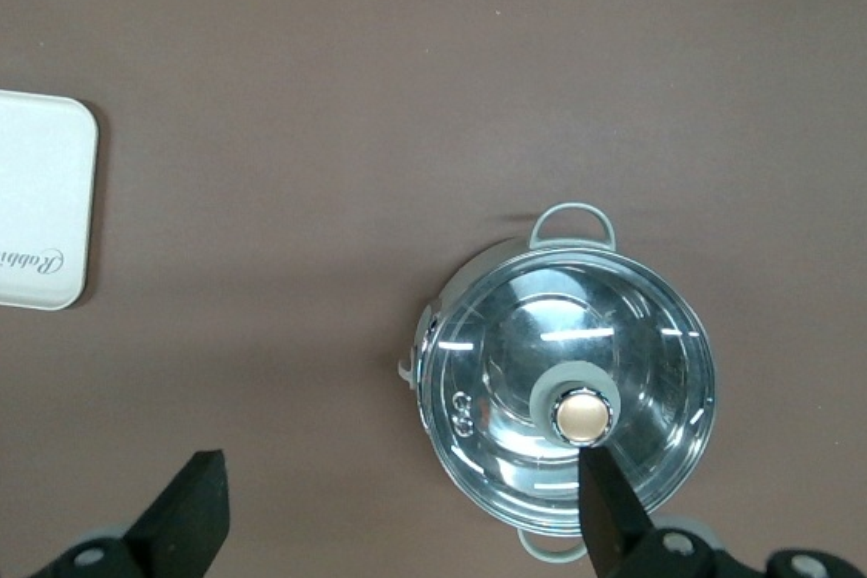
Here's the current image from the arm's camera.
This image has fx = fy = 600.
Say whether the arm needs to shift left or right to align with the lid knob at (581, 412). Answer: Right
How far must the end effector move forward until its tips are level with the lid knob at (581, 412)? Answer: 256 millimetres
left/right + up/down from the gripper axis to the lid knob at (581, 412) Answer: Right 113 millimetres, down 94 millimetres
